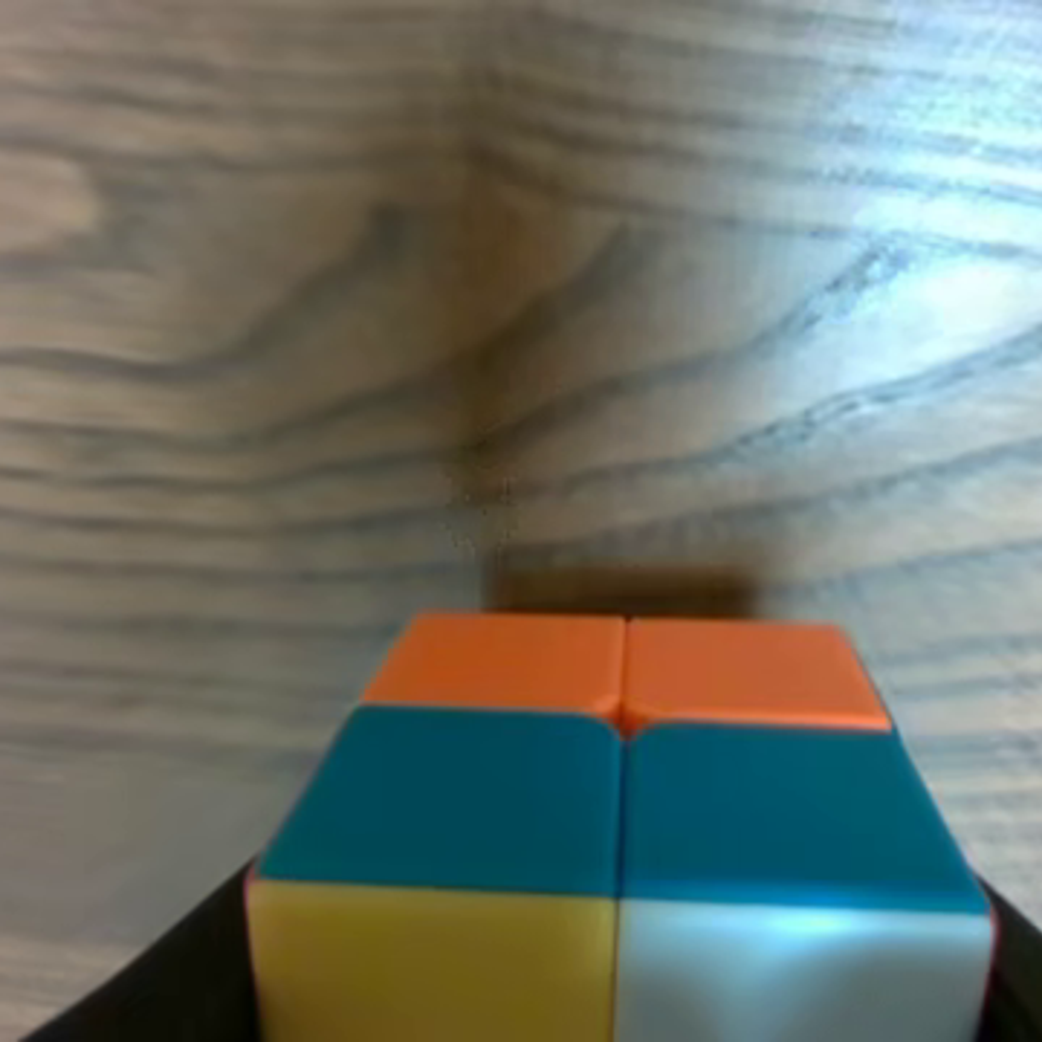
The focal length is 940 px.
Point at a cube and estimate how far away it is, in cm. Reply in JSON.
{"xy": [803, 898], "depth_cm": 6.4}
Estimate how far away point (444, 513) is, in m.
0.13
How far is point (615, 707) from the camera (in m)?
0.08
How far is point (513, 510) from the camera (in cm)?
13.0
